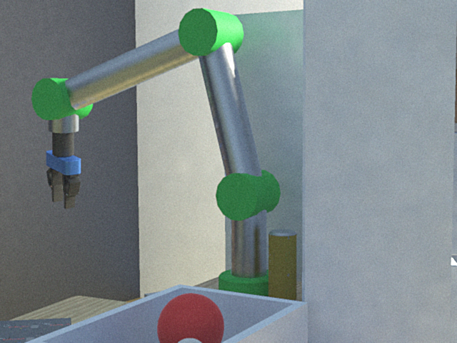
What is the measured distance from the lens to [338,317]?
0.98 meters

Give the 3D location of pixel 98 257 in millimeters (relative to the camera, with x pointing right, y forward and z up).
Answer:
(-800, 4614, -528)

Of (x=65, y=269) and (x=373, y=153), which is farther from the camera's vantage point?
(x=65, y=269)

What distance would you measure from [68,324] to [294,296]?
0.56 meters

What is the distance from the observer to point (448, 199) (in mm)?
944

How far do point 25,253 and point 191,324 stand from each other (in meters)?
3.50

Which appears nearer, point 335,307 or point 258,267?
point 335,307

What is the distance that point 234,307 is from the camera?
101.1 centimetres

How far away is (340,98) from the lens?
0.95 metres

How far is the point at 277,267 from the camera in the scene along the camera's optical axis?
140.5 cm

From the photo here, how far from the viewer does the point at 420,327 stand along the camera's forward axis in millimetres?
963

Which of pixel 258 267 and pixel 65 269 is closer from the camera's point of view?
pixel 258 267

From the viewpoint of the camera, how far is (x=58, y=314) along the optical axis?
135.2cm

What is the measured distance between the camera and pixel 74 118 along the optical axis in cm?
167.1

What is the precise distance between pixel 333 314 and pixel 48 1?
3.62 metres

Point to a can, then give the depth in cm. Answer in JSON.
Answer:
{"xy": [282, 264], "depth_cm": 140.2}

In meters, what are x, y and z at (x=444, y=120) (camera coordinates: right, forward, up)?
(0.269, 0.935, 0.064)

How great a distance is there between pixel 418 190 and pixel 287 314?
0.745 ft
